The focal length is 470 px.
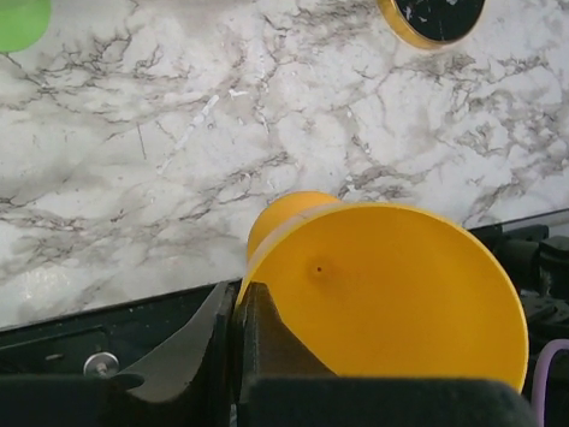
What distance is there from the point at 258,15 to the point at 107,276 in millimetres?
274

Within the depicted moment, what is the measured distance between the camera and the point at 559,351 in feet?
1.10

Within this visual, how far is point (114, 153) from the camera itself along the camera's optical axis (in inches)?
15.45

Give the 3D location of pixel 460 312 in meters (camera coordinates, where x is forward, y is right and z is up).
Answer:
(0.164, 0.061, -0.034)

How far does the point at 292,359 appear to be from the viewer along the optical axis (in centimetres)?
8.4

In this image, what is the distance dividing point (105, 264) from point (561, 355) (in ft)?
1.18

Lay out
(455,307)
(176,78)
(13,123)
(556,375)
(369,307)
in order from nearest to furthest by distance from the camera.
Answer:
(455,307) → (369,307) → (556,375) → (13,123) → (176,78)

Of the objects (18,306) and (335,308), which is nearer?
(335,308)

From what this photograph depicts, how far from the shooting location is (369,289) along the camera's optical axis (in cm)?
19.2

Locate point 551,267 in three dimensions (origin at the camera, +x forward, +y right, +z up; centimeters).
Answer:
(53.1, 29.7, -6.1)

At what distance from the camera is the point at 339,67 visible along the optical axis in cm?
49.4

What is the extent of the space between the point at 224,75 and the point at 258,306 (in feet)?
1.16

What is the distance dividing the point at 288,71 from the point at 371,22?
4.58 inches

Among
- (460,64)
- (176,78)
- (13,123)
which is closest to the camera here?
(13,123)

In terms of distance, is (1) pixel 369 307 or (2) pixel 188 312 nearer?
(1) pixel 369 307

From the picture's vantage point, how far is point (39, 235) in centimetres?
36.9

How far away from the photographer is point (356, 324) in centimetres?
19.2

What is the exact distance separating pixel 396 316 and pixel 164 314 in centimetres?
28.9

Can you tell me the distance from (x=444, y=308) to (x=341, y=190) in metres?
0.35

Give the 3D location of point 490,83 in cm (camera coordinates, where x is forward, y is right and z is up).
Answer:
(60.6, 25.7, 16.2)

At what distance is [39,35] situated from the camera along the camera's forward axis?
35.6 cm

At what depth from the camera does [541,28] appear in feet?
2.11

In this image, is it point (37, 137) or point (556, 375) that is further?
point (37, 137)
